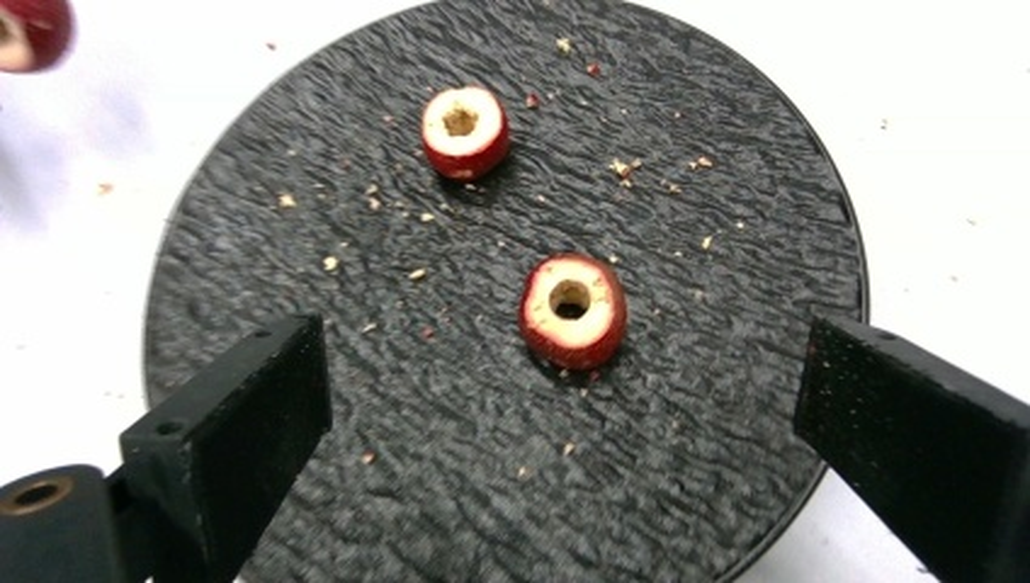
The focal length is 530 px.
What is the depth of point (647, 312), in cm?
15.3
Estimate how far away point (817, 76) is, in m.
0.19
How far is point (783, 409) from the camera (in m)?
0.13
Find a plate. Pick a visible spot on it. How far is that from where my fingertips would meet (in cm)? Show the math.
Where the fingertips would meet: at (555, 331), depth ≈ 11.2 cm
Plate: at (402, 411), depth ≈ 15.2 cm
Forward = object depth - fingertip depth = 15.2 - 11.2 = 4.0 cm
Right of the fingertips ≈ -4.1 cm
Down from the fingertips ≈ 2.6 cm
Straight-line distance = √(forward² + right² + down²) = √(4.0² + (-4.1)² + 2.6²) = 6.3 cm
